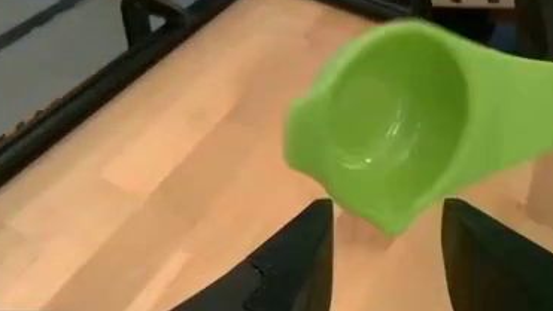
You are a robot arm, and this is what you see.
Query: depth check: the surface at [45, 64] vs the surface at [111, 76], which is farther
A: the surface at [111, 76]
B: the surface at [45, 64]
Result: B
Query: What's the distance from my viewpoint to the surface at [500, 185]?
A: 81.4 cm
B: 41.8 cm
Result: B
Query: Tell me the depth offset from the surface at [433, 281] to the surface at [122, 73].
A: 23.5 cm
B: 80.6 cm
C: 43.6 cm
D: 12.7 cm
Result: D
Query: Say the depth of the surface at [421, 273].
A: 36.1 cm
B: 73.1 cm
Result: A
Query: The surface at [93, 261] is how far from the camera?
A: 13.6 cm
B: 22.3 cm
C: 59.7 cm
D: 36.5 cm
Result: D
Query: I'd like to know the distance between the surface at [45, 64] and the surface at [421, 273].
A: 95.3 cm
B: 364.0 cm
C: 186.3 cm
D: 48.8 cm
Result: C
